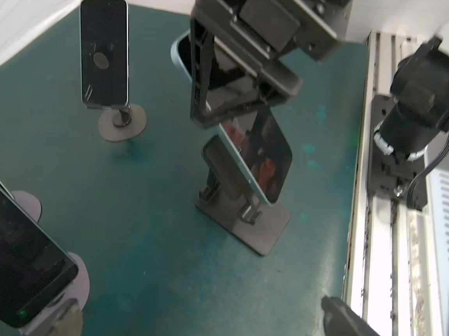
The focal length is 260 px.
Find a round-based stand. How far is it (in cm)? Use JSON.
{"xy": [121, 128], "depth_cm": 44.0}
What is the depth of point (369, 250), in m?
0.318
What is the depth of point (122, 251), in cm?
32.7
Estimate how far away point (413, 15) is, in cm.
52.7
